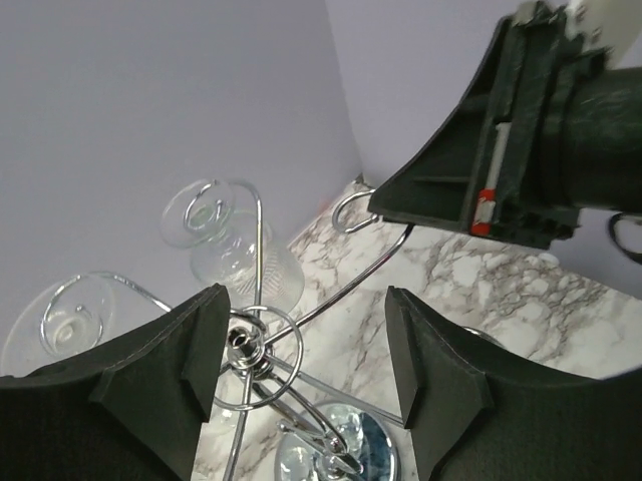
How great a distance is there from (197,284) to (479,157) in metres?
0.51

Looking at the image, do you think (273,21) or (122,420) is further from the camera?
(273,21)

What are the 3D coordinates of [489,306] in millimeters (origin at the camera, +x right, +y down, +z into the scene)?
(226, 83, 536)

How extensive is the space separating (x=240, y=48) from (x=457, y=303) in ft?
1.46

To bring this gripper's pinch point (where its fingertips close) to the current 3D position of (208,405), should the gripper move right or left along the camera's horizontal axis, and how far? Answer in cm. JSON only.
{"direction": "left", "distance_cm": 2.9}

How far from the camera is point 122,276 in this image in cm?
50.4

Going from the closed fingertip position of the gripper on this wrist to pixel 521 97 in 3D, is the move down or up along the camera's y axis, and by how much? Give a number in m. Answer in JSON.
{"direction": "up", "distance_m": 0.079}

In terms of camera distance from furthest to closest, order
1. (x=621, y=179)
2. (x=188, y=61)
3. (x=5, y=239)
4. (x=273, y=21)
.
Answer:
(x=273, y=21) > (x=188, y=61) > (x=5, y=239) > (x=621, y=179)

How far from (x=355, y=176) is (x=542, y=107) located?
62.7 centimetres

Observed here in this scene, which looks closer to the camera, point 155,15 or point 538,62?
point 538,62

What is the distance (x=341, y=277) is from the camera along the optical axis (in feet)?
2.06

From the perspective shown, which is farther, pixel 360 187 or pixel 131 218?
pixel 360 187

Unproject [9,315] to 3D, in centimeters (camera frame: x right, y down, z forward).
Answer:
(-34.6, 7.7, 42.7)

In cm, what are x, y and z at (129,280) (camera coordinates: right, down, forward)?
(-25.6, 4.6, 51.5)

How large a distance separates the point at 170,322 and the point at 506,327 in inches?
19.80

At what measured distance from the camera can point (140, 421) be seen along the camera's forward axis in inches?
3.05

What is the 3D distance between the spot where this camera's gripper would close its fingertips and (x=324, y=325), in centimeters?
44.2

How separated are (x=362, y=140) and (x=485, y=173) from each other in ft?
1.87

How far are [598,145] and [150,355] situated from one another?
163mm

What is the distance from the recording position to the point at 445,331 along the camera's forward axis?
0.10m

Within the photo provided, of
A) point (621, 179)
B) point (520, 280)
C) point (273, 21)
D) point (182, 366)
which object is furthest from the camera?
point (520, 280)

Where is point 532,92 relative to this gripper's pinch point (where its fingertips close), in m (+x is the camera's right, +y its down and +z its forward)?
(0.090, -0.080, 0.007)

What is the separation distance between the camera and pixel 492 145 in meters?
0.17

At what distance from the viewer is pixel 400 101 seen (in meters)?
0.59

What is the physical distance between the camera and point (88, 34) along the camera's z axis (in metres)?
0.38

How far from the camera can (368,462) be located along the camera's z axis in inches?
17.13

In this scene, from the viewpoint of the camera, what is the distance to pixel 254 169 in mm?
590
